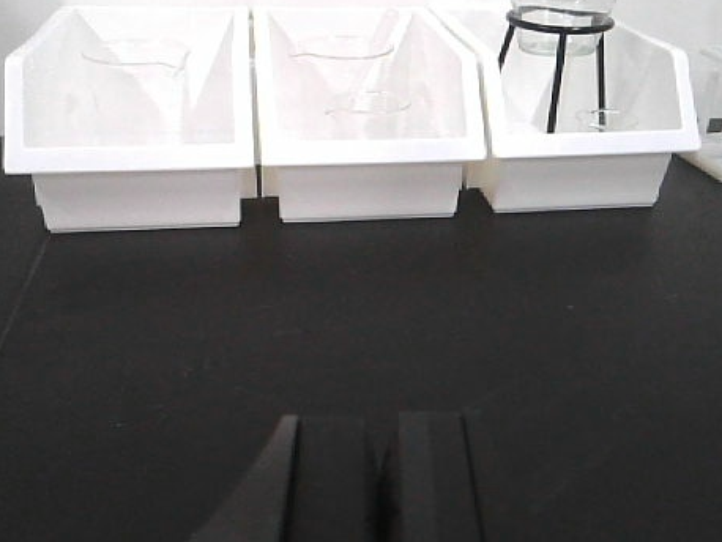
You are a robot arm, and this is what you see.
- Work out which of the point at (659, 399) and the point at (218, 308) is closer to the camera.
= point at (659, 399)
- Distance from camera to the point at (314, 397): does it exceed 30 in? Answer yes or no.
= No.
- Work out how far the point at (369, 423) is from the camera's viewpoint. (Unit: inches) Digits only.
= 14.8
